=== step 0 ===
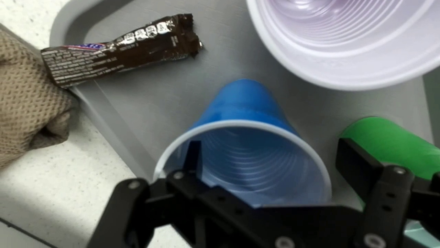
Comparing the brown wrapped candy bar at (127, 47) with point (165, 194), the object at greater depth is the brown wrapped candy bar at (127, 47).
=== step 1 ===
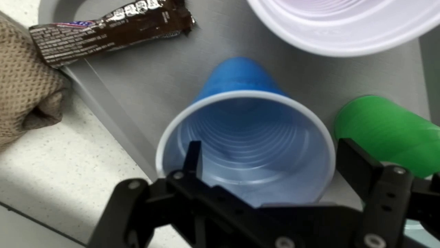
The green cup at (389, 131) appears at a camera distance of 17.6 centimetres.
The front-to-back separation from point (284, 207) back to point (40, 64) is 10.6 centimetres.
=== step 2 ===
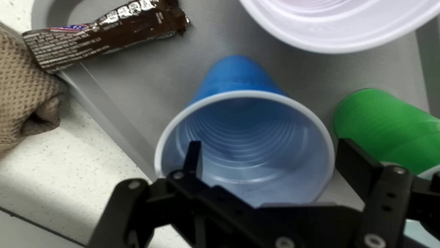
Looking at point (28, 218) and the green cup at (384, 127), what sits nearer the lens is the green cup at (384, 127).
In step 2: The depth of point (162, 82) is 23.6 centimetres.
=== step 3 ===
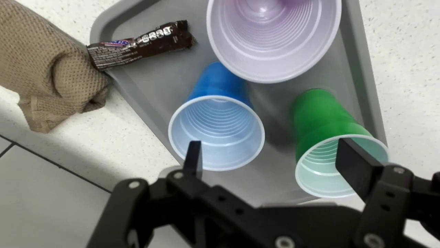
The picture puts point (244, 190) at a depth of 47.2 centimetres.
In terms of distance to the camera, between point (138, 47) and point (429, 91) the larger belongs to point (429, 91).
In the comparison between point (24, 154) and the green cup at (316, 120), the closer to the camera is the green cup at (316, 120).
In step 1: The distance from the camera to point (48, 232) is 36.0 centimetres.
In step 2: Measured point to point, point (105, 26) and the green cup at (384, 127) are 21.1 centimetres apart.
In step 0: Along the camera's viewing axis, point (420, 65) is 9.8 centimetres out.
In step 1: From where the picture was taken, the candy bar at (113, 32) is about 18.7 centimetres away.
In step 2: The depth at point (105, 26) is 18.2 centimetres.
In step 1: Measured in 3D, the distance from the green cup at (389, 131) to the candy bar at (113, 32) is 21.1 centimetres.
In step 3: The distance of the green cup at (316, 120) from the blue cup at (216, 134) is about 11.3 centimetres.
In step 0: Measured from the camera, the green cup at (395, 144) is 18.7 centimetres away.
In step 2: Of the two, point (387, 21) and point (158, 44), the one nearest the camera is point (387, 21).
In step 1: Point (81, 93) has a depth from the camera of 23.2 centimetres.
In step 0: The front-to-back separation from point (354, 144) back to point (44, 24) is 7.2 centimetres.
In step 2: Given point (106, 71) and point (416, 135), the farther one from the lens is point (106, 71).
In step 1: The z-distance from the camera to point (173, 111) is 25.3 centimetres.
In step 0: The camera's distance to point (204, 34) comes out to 21.1 centimetres.
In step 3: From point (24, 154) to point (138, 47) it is 32.5 centimetres.
